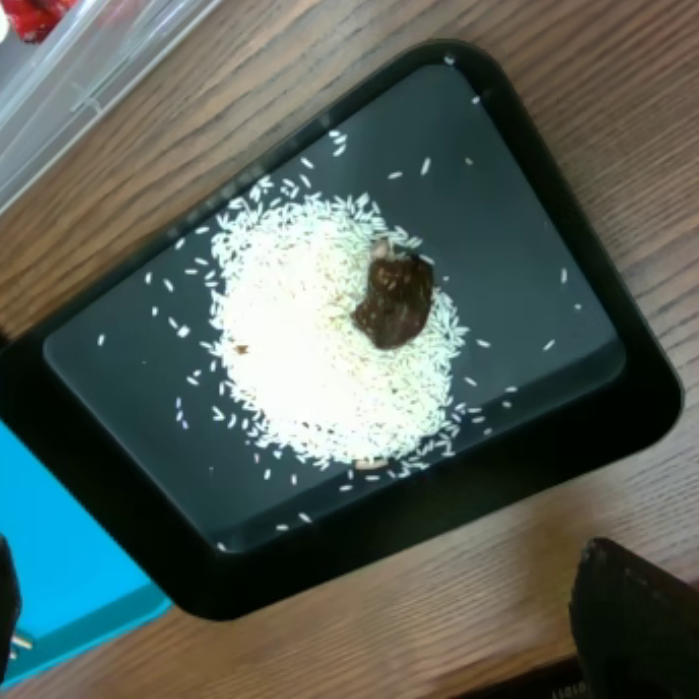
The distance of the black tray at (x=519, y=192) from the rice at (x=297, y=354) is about 125 millimetres.
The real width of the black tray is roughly 193 millimetres.
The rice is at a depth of 323 millimetres.
